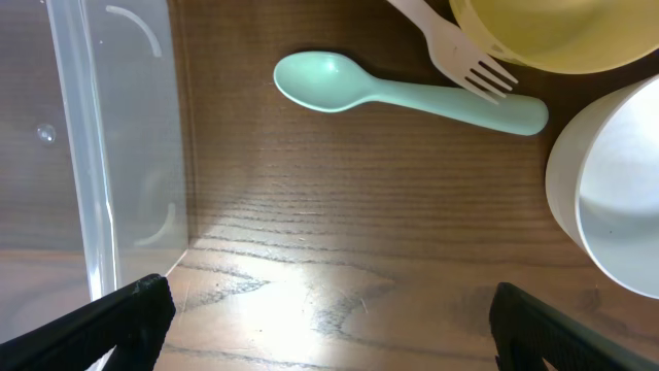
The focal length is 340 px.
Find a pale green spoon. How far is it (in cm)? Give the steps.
Pixel: (321, 80)
Endpoints: (273, 75), (547, 109)
Size in the image = √((547 − 273)² + (109 − 75)²) = 276 px
Physical size ≈ 16.0 cm
Depth = focal length × physical size ÷ size in the image = 340 × 16.0 ÷ 276 = 19.7 cm
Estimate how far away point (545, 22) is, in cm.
18.8
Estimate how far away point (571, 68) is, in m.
0.151
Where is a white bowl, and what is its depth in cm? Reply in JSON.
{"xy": [602, 166], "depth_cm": 20.2}
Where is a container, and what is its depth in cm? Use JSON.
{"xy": [95, 220], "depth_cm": 21.8}
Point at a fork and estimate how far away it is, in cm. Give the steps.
Pixel: (456, 56)
Endpoints: (433, 63), (461, 32)
Size in the image = √((461 − 433)² + (63 − 32)²) = 42 px
Physical size ≈ 2.4 cm
Depth = focal length × physical size ÷ size in the image = 340 × 2.4 ÷ 42 = 19.4 cm
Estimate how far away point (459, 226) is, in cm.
21.3
